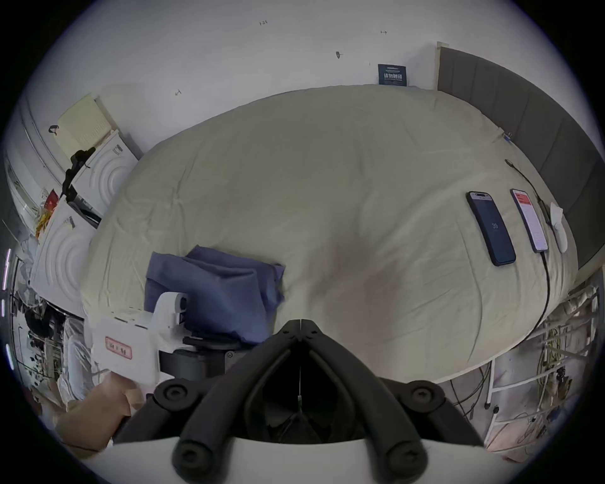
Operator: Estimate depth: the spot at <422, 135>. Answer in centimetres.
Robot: around 33.3 centimetres
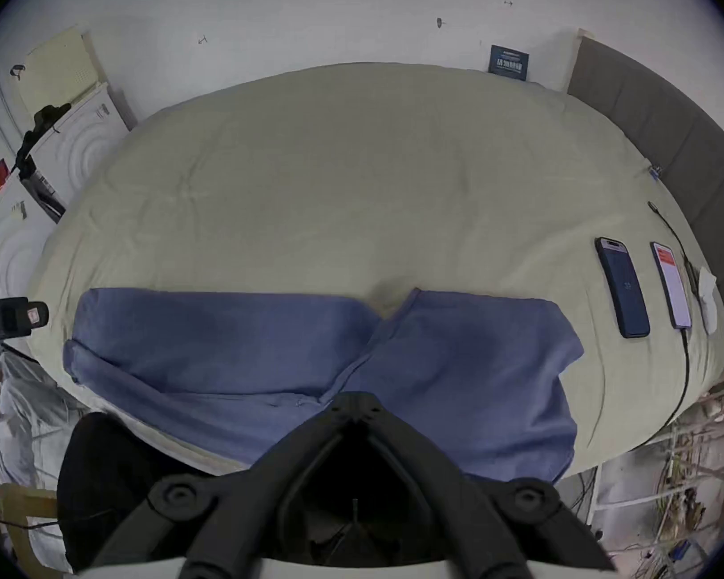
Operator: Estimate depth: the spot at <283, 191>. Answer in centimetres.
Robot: around 32.1 centimetres
